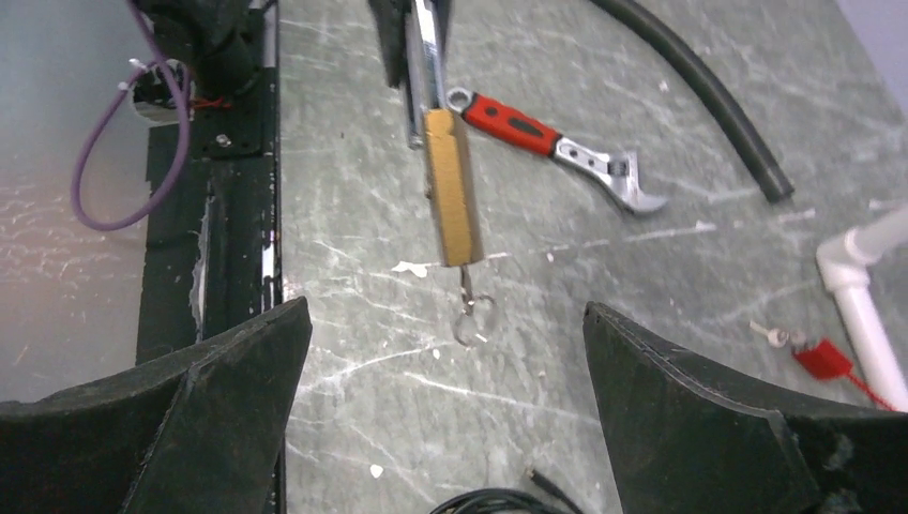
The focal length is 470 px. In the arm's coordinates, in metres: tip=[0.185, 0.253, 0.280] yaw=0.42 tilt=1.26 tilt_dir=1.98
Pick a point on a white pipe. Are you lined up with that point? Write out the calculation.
White pipe: at (856, 248)
Spot straight below the gripper: (447, 396)
Error right in the image ~ 0.366 m
Error up in the image ~ 0.123 m
Image right, in the arm's axes = (cos(yaw), sin(yaw)) = (cos(0.42), sin(0.42)) = (0.913, 0.408)
Image up, in the arm's axes = (-sin(yaw), cos(yaw)) = (-0.408, 0.913)
Move = error right * image right + error up * image up = 0.366 * (0.913, 0.408) + 0.123 * (-0.408, 0.913) = (0.284, 0.262) m
Target = tip + move = (0.185, 0.253) + (0.284, 0.262) = (0.469, 0.515) m
Distance to move = sqrt(0.284**2 + 0.262**2) = 0.386 m
Lined up (within 0.02 m)? 0.386 >= 0.02, so no
